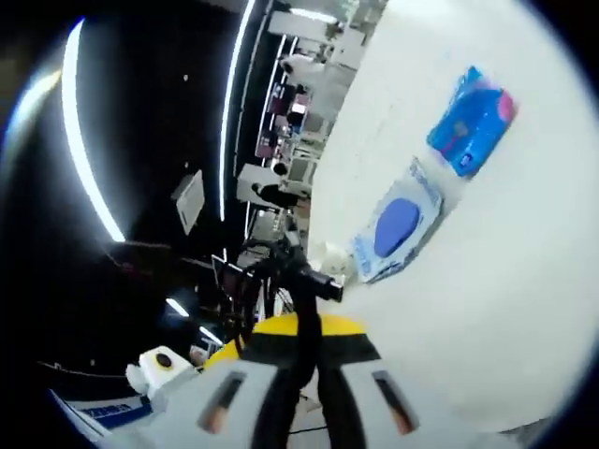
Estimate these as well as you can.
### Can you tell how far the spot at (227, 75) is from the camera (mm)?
2714 mm

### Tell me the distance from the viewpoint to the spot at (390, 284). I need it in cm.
27.8 cm

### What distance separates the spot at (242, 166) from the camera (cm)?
544.2 cm

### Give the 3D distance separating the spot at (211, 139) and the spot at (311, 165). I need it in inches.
84.4 in

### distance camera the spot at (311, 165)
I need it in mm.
2972 mm

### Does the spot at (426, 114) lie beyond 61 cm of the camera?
no

